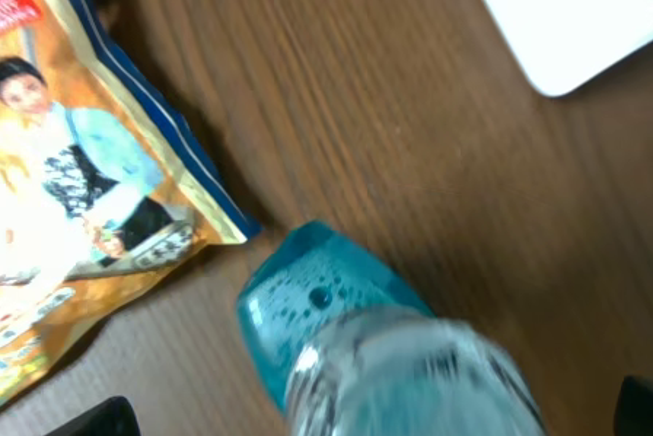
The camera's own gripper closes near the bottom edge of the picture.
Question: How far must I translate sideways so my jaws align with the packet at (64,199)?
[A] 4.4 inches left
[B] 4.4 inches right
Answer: A

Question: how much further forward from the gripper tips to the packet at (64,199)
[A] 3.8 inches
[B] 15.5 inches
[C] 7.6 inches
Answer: A

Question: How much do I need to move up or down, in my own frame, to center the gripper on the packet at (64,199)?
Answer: 0.7 inches up.

